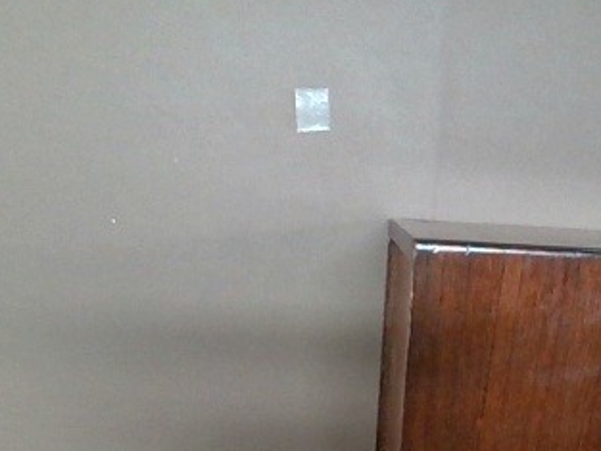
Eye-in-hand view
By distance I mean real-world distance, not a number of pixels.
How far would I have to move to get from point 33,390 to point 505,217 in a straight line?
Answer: 38.1 cm
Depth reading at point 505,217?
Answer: 54.7 cm
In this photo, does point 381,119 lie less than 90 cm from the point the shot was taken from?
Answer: Yep
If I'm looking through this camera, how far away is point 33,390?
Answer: 57.1 cm
